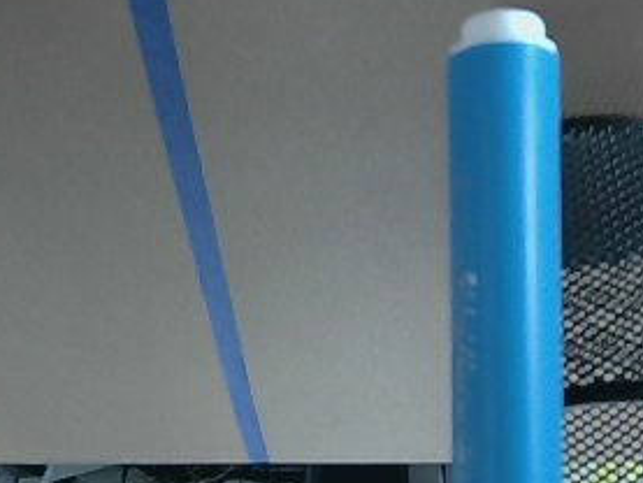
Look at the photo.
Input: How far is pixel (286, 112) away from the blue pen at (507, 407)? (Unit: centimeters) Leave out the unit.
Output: 21.0
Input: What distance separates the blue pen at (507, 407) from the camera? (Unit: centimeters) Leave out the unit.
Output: 12.6
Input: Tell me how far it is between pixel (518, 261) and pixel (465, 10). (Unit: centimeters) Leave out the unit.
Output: 17.5
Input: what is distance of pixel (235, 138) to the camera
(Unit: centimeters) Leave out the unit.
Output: 33.6
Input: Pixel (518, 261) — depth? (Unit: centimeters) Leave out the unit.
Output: 12.6
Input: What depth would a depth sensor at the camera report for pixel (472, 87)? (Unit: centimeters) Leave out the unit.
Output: 12.8
